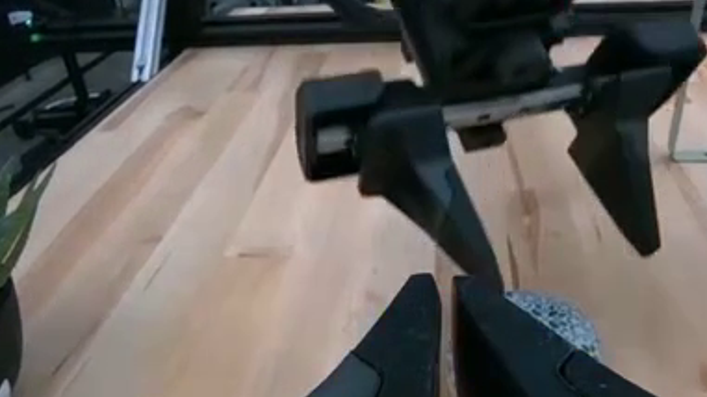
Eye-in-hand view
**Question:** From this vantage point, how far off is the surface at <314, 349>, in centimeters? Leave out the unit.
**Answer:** 30.5

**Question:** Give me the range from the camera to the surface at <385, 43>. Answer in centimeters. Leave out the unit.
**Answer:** 72.5

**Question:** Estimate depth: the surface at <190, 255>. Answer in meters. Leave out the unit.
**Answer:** 0.387

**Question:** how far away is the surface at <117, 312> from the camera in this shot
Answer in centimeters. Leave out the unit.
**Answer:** 34.6

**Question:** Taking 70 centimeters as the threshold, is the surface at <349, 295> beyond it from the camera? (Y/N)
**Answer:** N

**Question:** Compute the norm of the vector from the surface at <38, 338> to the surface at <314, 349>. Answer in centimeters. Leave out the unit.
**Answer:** 15.3

